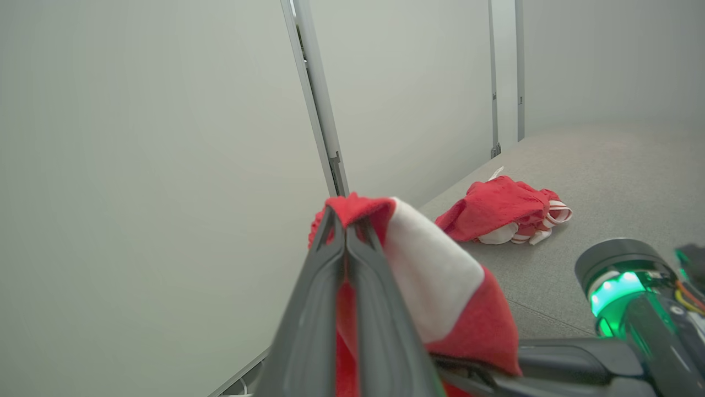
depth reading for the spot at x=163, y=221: 52 centimeters
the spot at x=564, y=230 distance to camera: 45 centimeters
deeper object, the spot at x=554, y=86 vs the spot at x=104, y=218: the spot at x=554, y=86
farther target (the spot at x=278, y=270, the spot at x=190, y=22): the spot at x=278, y=270
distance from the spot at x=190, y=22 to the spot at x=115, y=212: 38 centimeters
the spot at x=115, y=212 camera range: 47 centimeters
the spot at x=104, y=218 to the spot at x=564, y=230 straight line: 80 centimeters
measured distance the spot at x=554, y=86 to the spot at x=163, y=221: 151 centimeters
